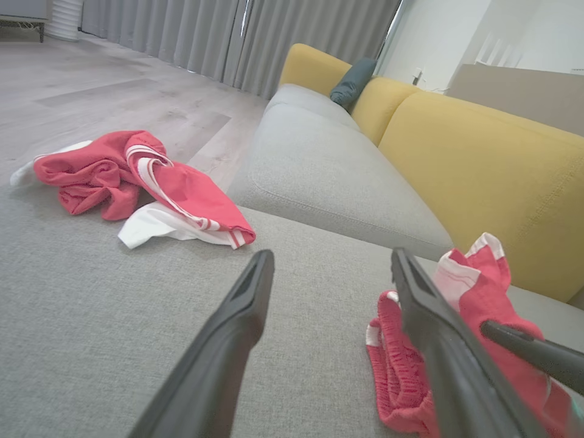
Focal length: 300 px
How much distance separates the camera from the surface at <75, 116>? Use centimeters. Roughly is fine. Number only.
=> 146
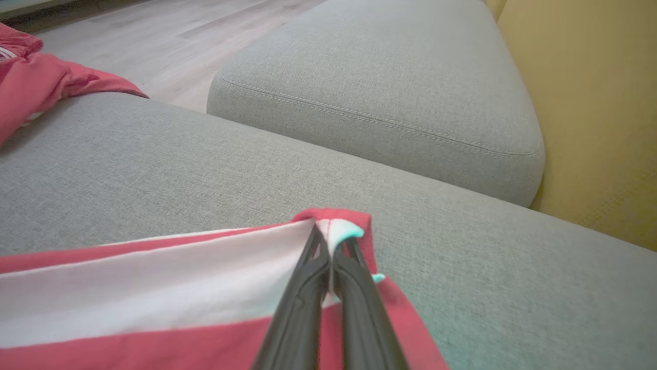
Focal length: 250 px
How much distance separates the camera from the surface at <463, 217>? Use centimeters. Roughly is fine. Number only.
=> 18
